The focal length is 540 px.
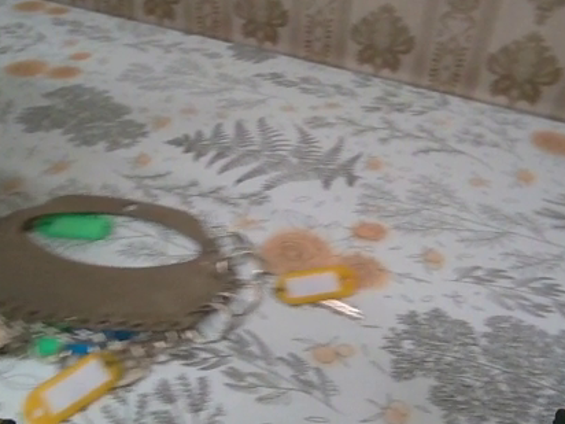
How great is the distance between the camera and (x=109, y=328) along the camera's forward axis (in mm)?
274

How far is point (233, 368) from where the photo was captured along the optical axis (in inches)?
10.80

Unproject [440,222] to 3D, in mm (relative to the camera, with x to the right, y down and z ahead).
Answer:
(110, 8, 371)

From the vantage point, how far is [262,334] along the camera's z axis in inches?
11.51

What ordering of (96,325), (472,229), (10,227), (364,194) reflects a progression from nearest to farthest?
(96,325)
(10,227)
(472,229)
(364,194)

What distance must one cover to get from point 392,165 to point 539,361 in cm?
18.9

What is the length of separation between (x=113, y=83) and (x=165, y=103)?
6.7 centimetres

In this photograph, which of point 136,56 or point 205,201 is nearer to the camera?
point 205,201

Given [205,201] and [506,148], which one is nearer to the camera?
[205,201]

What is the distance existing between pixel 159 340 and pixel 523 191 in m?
0.287

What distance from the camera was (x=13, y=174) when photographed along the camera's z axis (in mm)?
398

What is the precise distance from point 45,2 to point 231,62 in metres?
0.297

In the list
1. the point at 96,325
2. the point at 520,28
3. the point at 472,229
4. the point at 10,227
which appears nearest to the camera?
the point at 96,325

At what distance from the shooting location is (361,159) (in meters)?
0.429

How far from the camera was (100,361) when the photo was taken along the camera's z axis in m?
0.272

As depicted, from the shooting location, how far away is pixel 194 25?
65.6 centimetres

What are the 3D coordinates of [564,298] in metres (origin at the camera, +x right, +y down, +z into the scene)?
(0.171, 0.052, 0.321)

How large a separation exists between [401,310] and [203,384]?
4.73 inches

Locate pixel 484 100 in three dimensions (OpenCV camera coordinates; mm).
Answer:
(206, -113, 550)

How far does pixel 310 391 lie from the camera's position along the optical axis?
26.6 cm

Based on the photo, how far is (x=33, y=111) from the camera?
0.469 metres

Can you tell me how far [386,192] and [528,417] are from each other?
185mm

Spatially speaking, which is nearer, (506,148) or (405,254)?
(405,254)
